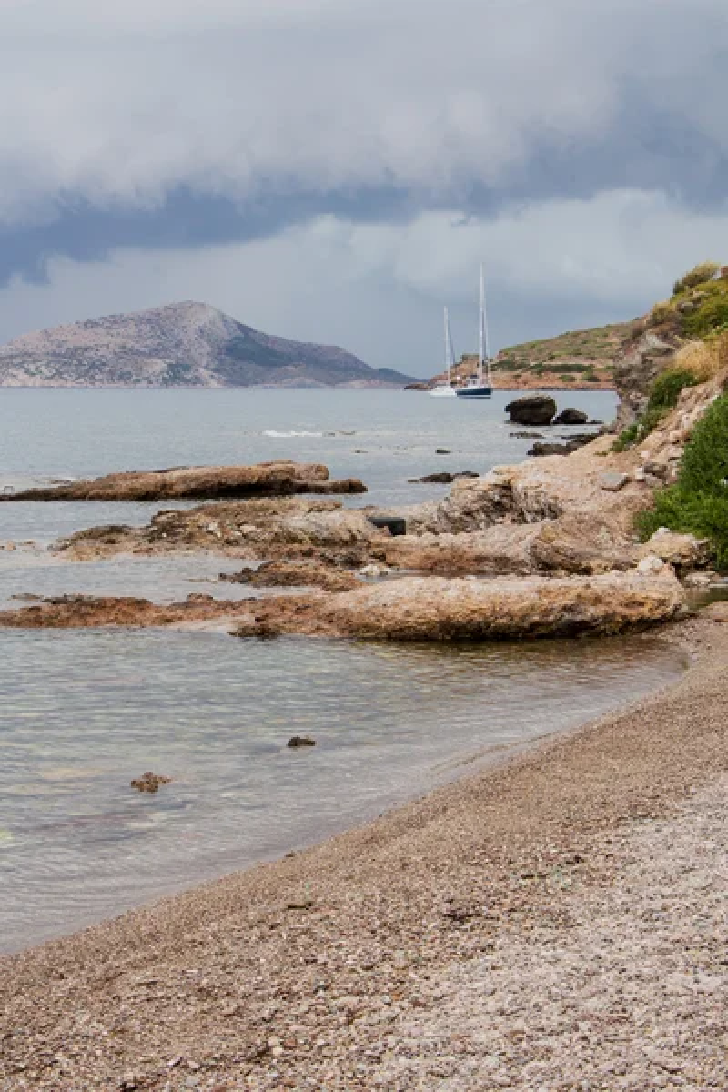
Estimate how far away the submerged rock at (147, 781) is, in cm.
943.0
